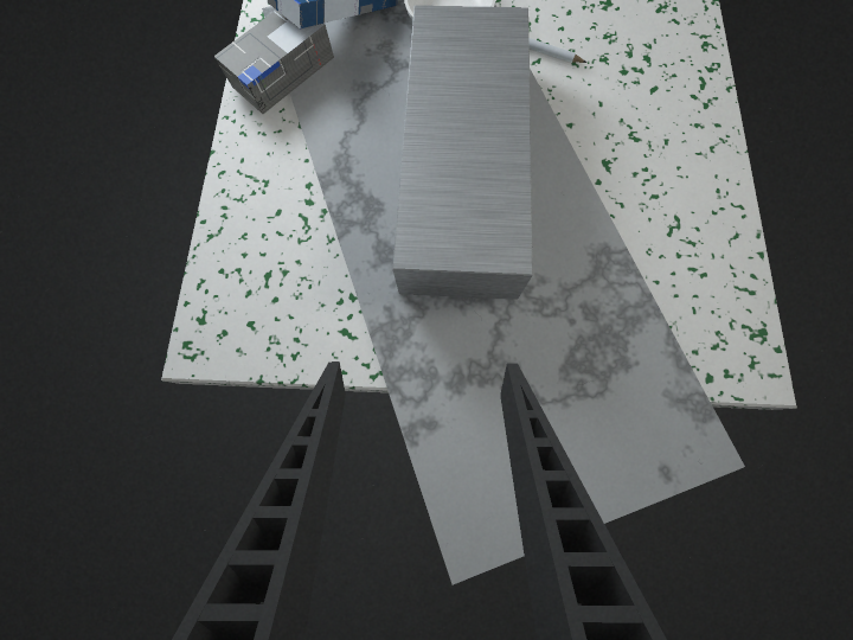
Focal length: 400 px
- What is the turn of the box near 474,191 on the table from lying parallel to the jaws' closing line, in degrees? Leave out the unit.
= 87
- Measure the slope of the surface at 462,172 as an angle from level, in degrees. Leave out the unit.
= 0
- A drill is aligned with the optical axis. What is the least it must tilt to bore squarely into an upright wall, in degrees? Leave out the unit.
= 75
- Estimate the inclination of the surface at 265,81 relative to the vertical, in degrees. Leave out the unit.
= 0
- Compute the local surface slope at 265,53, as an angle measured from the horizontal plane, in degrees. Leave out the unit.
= 0
